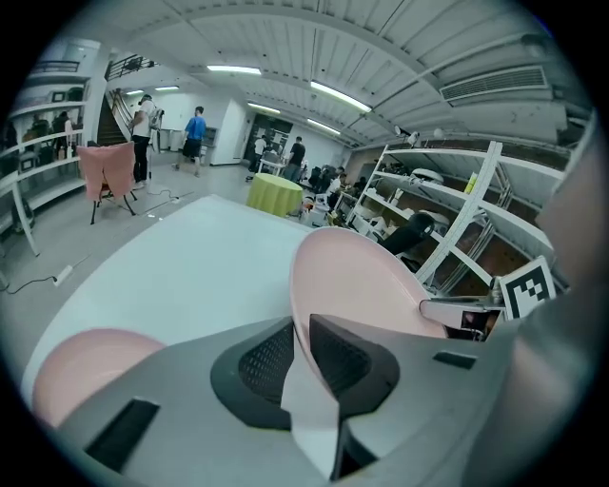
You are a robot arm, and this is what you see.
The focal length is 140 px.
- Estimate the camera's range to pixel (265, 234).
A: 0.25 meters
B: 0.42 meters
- B: 0.42 meters
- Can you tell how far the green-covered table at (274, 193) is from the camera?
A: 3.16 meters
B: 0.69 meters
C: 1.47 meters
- C: 1.47 meters
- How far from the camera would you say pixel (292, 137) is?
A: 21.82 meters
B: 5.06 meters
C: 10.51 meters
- B: 5.06 meters
